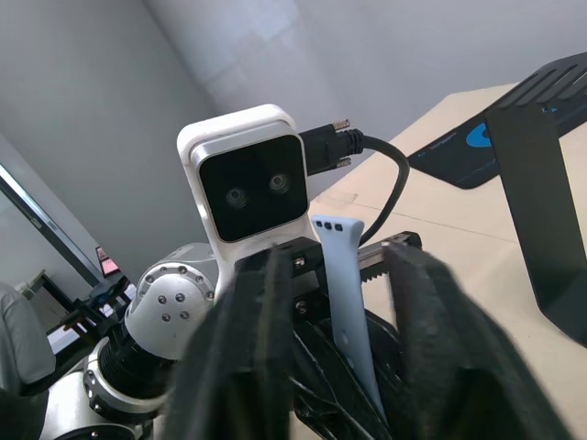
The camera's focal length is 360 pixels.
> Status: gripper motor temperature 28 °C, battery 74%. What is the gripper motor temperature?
The gripper motor temperature is 28 °C.
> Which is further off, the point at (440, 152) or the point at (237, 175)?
The point at (440, 152).
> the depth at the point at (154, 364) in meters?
0.231 m.
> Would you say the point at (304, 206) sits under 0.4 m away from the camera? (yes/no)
Yes.
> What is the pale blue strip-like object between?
It is between the two dark gripper fingers.
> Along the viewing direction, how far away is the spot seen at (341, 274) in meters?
0.096 m.
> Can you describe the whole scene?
A robot arm with a white camera-like device and dark gripper fingers is seen close up, with a pale blue strip between the fingers. Behind it are a light tan tabletop with some black items on it and a plain grey wall. The view is tilted, and some blurred furniture or equipment shows at the left edge.
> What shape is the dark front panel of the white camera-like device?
A square with rounded corners.
